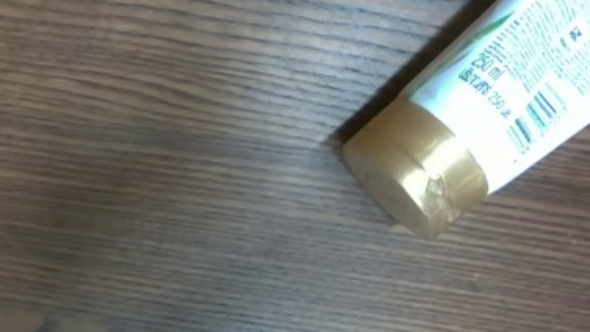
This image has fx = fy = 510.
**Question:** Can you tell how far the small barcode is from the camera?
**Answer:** 7.3 inches

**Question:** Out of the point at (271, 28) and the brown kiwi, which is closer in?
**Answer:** No brown kiwi in this image

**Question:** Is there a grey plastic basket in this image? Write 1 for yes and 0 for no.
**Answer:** 0

